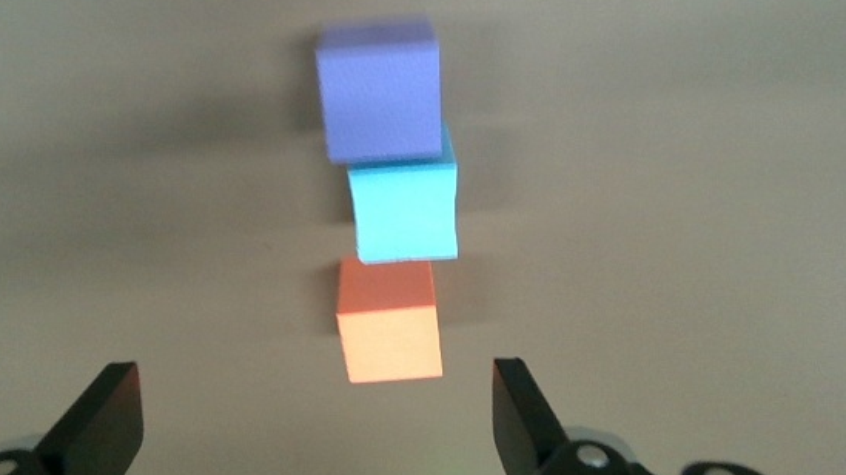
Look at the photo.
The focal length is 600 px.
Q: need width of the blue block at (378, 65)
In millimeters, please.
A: 60 mm
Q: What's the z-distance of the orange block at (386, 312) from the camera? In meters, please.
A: 0.373 m
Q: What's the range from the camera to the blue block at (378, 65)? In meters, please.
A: 0.296 m
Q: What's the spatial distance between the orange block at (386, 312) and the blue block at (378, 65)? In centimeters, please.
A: 16.2 cm
